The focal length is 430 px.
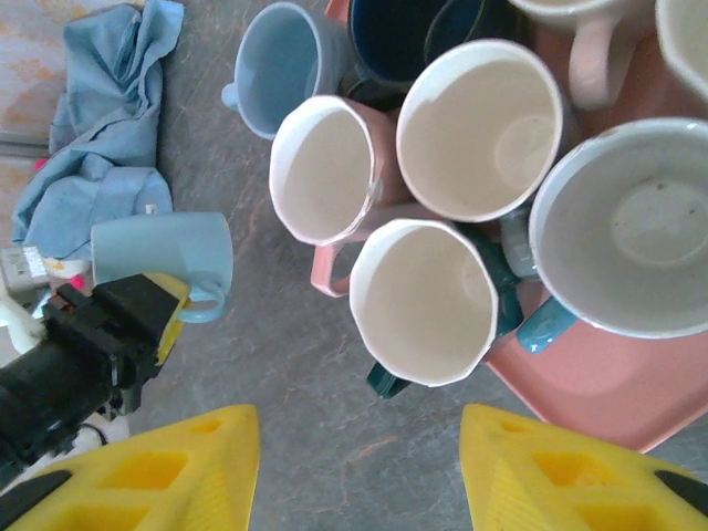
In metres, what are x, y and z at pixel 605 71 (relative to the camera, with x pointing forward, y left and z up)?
(0.176, -0.102, 0.078)

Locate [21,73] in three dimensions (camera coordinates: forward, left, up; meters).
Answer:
(0.580, 0.456, 0.255)

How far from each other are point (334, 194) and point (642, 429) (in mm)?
234

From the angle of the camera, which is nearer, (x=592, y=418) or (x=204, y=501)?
(x=204, y=501)

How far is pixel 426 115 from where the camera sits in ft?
0.730

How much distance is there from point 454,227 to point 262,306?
317 millimetres

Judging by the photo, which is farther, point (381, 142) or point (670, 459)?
point (670, 459)

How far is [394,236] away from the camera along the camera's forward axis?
224 millimetres

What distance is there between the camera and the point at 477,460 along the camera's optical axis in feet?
0.267

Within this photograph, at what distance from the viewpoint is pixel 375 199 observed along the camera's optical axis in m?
0.230

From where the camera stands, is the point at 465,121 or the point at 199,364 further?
the point at 199,364

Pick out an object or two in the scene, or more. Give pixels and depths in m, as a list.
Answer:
- pink tray [597, 387]: 0.270 m

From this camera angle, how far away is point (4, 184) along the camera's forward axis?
2.374 feet

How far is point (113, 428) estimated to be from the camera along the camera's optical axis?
0.766 meters

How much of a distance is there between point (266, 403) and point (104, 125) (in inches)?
15.51

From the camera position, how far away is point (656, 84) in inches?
9.31

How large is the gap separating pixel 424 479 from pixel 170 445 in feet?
1.114

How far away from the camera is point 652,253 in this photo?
0.246 metres
